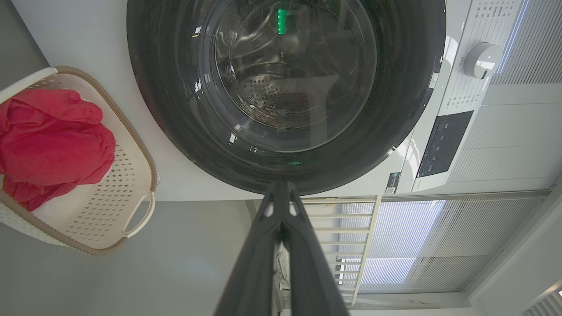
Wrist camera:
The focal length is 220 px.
(1) I'm wondering how far point x=322, y=224 is from point x=108, y=88.
Options: 0.58 m | 1.90 m | 3.42 m | 1.05 m
Solution: 1.90 m
(2) I'm wondering how far point x=226, y=93 is from point x=238, y=145.
Options: 0.18 m | 0.11 m
Solution: 0.11 m
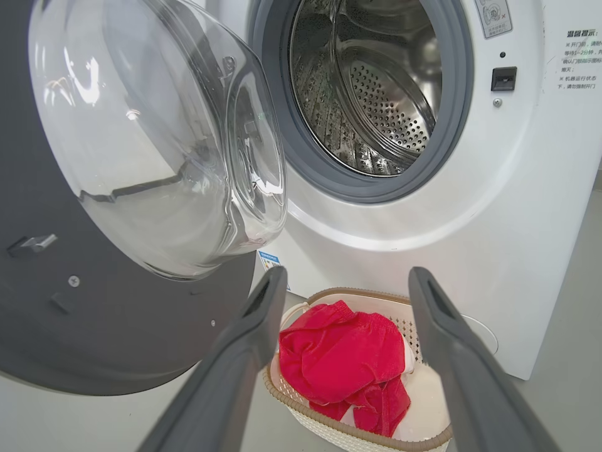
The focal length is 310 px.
(3) I'm wondering how far point x=345, y=351 is from point x=83, y=191.
Options: 0.23 m | 0.40 m
Solution: 0.40 m
(4) I'm wondering how far point x=365, y=232 is from point x=336, y=345.
Options: 0.29 m | 0.42 m | 0.20 m
Solution: 0.20 m
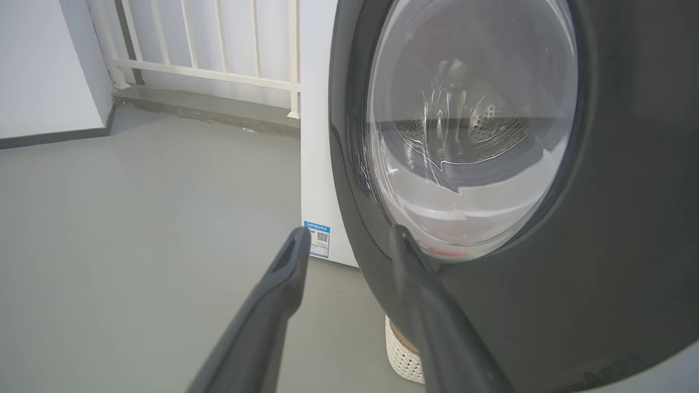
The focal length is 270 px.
(5) I'm wondering how far point x=295, y=181 is from point x=127, y=275.
Options: 0.34 m | 0.63 m
Solution: 0.63 m
(6) I'm wondering how far point x=174, y=379 is from point x=246, y=144.
Options: 1.95 m | 1.11 m
Solution: 1.11 m
